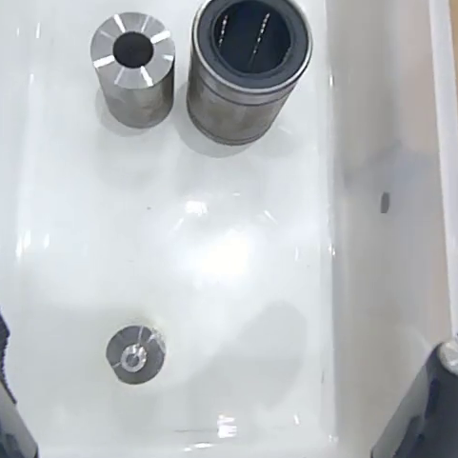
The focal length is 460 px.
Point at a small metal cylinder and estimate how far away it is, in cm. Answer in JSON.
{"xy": [249, 35], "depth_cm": 20.7}
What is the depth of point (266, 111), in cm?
21.0
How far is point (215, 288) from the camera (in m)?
0.244
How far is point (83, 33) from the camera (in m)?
0.255
